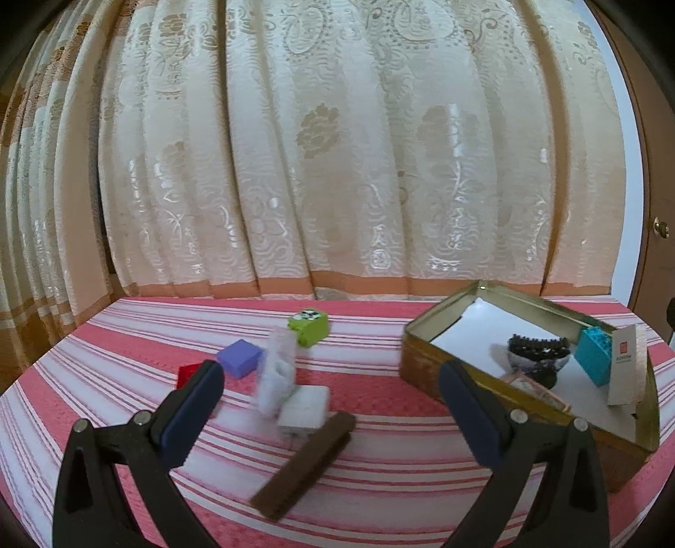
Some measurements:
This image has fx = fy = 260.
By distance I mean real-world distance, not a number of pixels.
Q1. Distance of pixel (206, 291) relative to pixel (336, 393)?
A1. Roughly 33.9 centimeters in a straight line.

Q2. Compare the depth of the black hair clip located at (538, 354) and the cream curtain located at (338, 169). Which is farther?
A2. The cream curtain, it's more distant.

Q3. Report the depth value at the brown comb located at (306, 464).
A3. I'd say 13.7 centimeters.

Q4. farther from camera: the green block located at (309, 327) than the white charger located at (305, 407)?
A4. Yes.

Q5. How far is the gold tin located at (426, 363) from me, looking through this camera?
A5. That's 21.0 centimeters.

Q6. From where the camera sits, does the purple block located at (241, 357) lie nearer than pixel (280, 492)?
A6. No.

